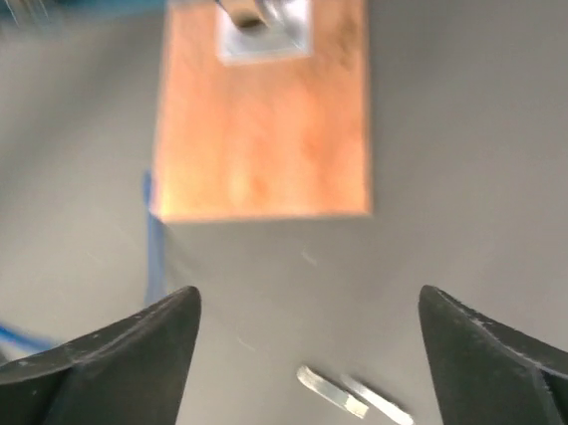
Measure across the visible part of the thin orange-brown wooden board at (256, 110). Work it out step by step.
Physical size ≈ 22.8 cm
Opposite edges: (159, 112), (368, 108)
Apparent size = √((368 − 159)² + (112 − 108)²) = 209 px
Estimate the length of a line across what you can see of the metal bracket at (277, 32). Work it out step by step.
Physical size ≈ 10.2 cm
Opposite edges: (219, 32), (311, 32)
Apparent size = 311 − 219 = 92 px
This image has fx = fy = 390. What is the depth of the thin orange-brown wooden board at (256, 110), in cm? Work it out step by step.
Distance = focal length × physical size ÷ apparent size = 390 × 22.8 ÷ 209 = 42.5 cm
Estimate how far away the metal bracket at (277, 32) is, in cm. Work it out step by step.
Distance = focal length × physical size ÷ apparent size = 390 × 10.2 ÷ 92 = 43.2 cm
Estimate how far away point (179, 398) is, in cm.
12.9
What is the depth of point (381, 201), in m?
0.387
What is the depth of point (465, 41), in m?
0.401
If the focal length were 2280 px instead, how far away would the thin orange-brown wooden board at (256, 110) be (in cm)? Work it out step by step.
Distance = focal length × physical size ÷ apparent size = 2280 × 22.8 ÷ 209 = 248.7 cm
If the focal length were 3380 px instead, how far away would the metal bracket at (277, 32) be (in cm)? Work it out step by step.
Distance = focal length × physical size ÷ apparent size = 3380 × 10.2 ÷ 92 = 374.7 cm
